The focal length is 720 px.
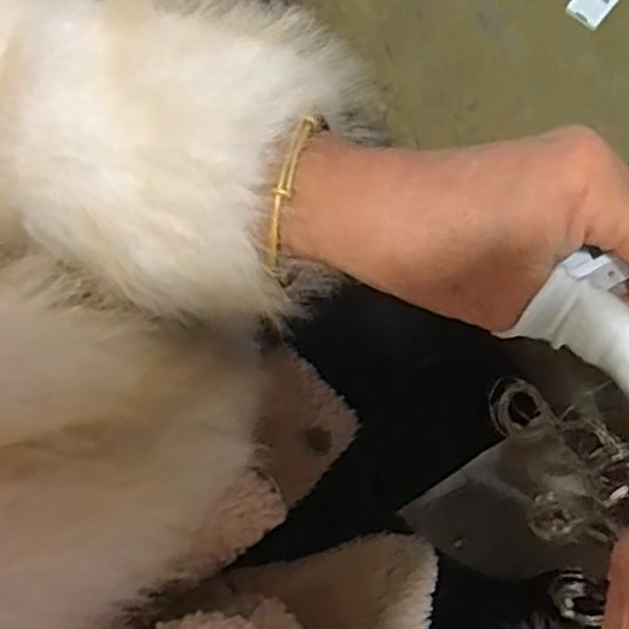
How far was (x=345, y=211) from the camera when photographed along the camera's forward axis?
0.736 ft

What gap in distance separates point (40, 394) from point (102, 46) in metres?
0.12

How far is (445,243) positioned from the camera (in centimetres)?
21.4

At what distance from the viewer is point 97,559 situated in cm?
21.4

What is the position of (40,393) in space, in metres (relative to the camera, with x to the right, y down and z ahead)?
(-0.073, 0.022, 0.213)

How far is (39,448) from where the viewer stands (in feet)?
0.68

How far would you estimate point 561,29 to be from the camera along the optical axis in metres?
0.36

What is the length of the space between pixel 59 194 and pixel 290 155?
74mm

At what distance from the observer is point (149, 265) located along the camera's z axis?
0.25m

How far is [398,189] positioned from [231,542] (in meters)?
0.15

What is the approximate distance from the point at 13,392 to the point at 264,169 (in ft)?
0.31

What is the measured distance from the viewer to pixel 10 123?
9.61 inches

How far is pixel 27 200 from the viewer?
0.815 feet

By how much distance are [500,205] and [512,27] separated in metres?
0.20

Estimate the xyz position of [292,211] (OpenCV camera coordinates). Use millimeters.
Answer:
(-6, -33, 231)

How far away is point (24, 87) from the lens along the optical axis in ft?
0.80

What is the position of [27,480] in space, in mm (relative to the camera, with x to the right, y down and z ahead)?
(-73, 44, 203)

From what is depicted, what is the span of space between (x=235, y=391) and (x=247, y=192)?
110 mm
